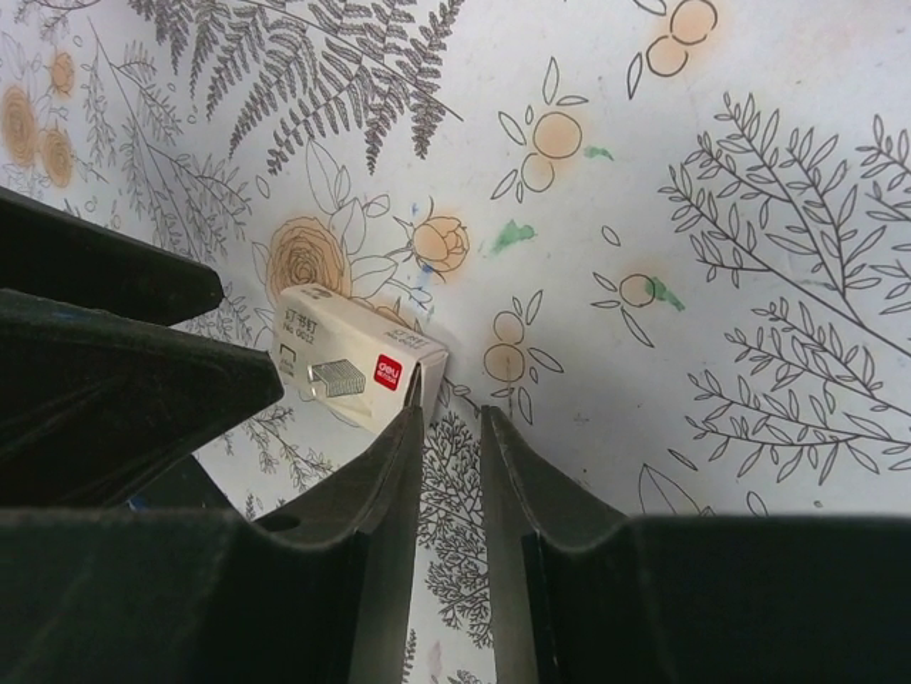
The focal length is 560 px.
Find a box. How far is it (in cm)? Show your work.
Position in the image: (339, 352)
Edges: (331, 406), (376, 314)
Size in pixels = sqrt((376 - 331)**2 + (406 - 314)**2) = 102 px
Actual size ~ 3.1 cm
Depth = focal length * actual size / size in pixels = 560 * 3.1 / 102 = 17.0 cm
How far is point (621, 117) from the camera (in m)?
0.129
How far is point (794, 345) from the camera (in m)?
0.119
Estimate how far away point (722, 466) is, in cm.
13.1
